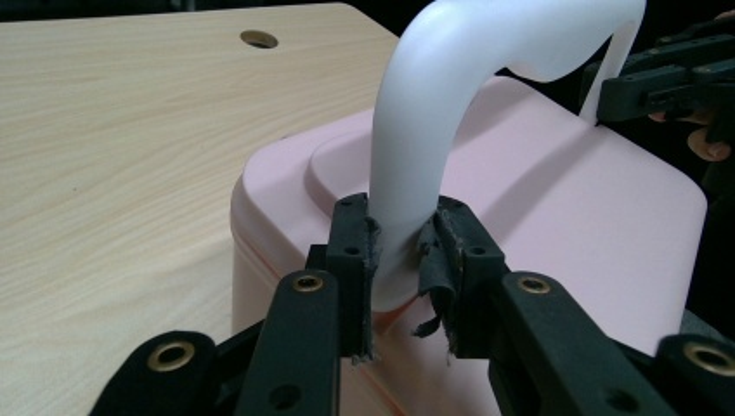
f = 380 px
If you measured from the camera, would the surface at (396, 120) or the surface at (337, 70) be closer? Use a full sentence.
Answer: Of the surface at (396, 120) and the surface at (337, 70), nearest the camera position is the surface at (396, 120).
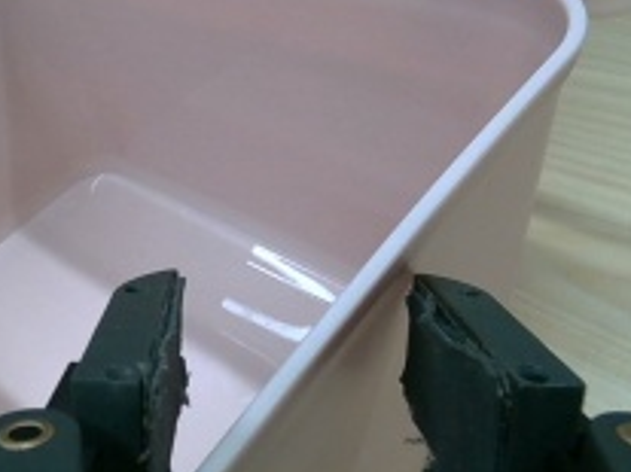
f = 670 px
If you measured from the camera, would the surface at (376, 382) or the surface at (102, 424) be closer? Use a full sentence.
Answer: Of the surface at (376, 382) and the surface at (102, 424), nearest the camera position is the surface at (102, 424).
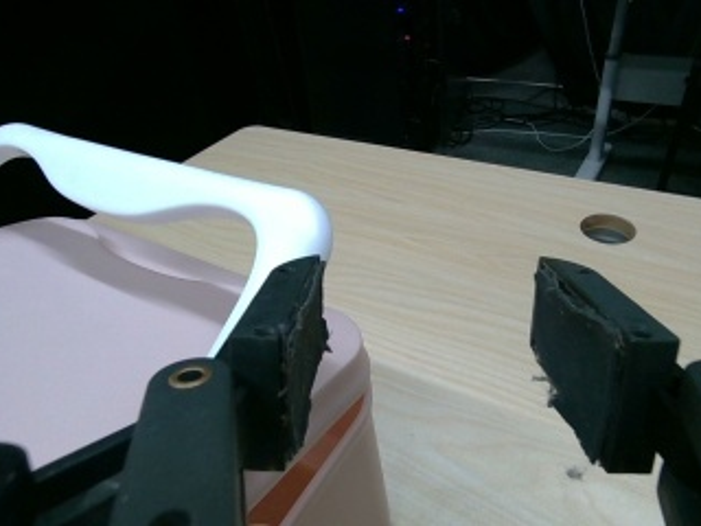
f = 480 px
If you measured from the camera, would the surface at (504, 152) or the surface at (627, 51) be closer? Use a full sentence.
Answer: Of the surface at (504, 152) and the surface at (627, 51), nearest the camera position is the surface at (627, 51).
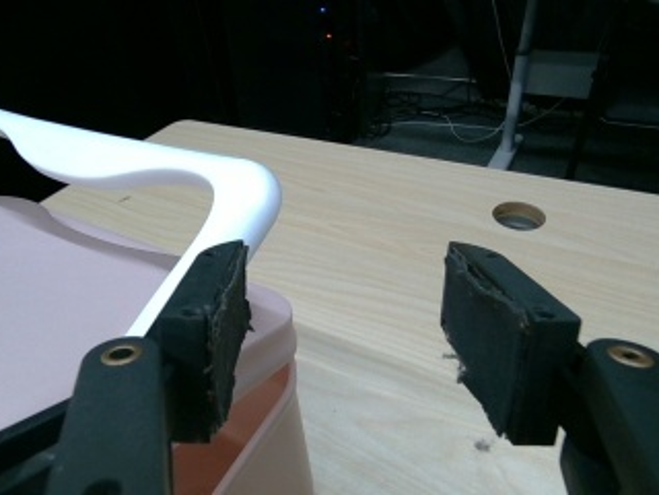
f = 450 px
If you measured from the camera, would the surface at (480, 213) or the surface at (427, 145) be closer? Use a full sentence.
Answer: Of the surface at (480, 213) and the surface at (427, 145), nearest the camera position is the surface at (480, 213).
